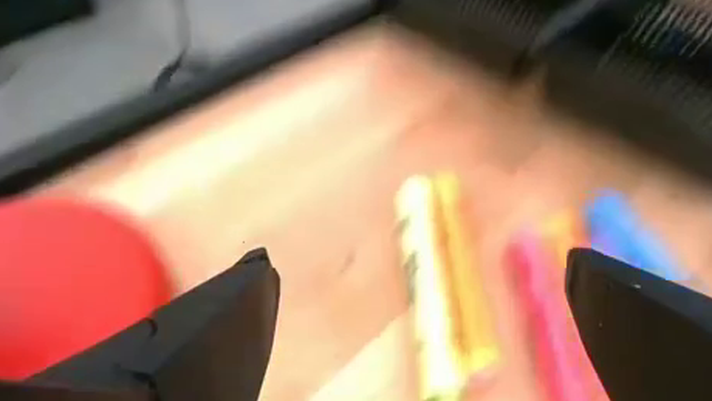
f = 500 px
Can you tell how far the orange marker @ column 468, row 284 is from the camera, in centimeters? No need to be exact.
The orange marker @ column 468, row 284 sits about 25 cm away.
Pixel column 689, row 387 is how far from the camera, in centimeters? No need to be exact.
Its depth is about 7 cm.
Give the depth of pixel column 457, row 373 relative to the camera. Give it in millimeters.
Approximately 222 mm.
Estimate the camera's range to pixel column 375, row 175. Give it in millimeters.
Pixel column 375, row 175 sits about 309 mm away.
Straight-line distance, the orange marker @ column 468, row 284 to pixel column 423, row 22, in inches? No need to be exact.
It comes to 9 in.
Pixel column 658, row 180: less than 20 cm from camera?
No.
